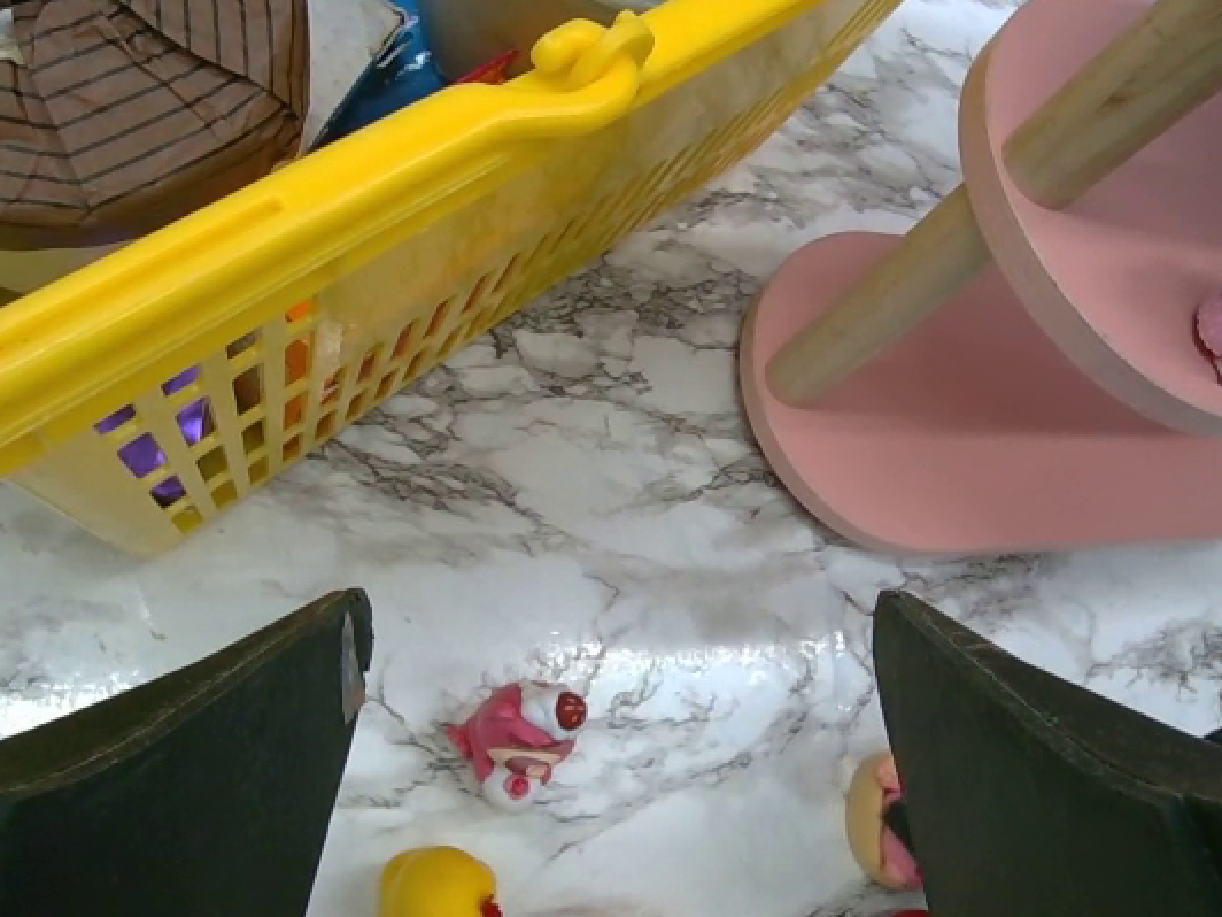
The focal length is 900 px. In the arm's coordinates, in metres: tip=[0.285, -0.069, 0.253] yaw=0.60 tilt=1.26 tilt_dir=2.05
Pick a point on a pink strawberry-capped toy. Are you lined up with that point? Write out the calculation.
Pink strawberry-capped toy: pixel (520, 734)
Where the gripper would land if lowered straight down: (424, 744)
Error right in the picture ≈ 0.027 m
Error up in the picture ≈ 0.000 m
Picture right, in the arm's axes = (cos(yaw), sin(yaw)) = (cos(0.60), sin(0.60)) = (0.825, 0.565)
Picture up, in the arm's axes = (-sin(yaw), cos(yaw)) = (-0.565, 0.825)
Move = error right × picture right + error up × picture up = 0.027 × (0.825, 0.565) + 0.000 × (-0.565, 0.825) = (0.022, 0.015) m
Goal = tip + move = (0.285, -0.069) + (0.022, 0.015) = (0.307, -0.054) m
Distance to move = √(0.022² + 0.015²) = 0.027 m
Lined up (within 0.02 m)? 0.027 ≥ 0.02, so no
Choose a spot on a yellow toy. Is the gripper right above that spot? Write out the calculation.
Yellow toy: pixel (437, 890)
Where the gripper would land if lowered straight down: (424, 744)
Error right in the picture ≈ 0.002 m
Error up in the picture ≈ -0.051 m
Picture right, in the arm's axes = (cos(yaw), sin(yaw)) = (cos(0.60), sin(0.60)) = (0.825, 0.565)
Picture up, in the arm's axes = (-sin(yaw), cos(yaw)) = (-0.565, 0.825)
Move = error right × picture right + error up × picture up = 0.002 × (0.825, 0.565) + (-0.051) × (-0.565, 0.825) = (0.030, -0.041) m
Goal = tip + move = (0.285, -0.069) + (0.030, -0.041) = (0.315, -0.110) m
Distance to move = √(0.030² + (-0.041)²) = 0.051 m
Lined up (within 0.02 m)? 0.051 ≥ 0.02, so no
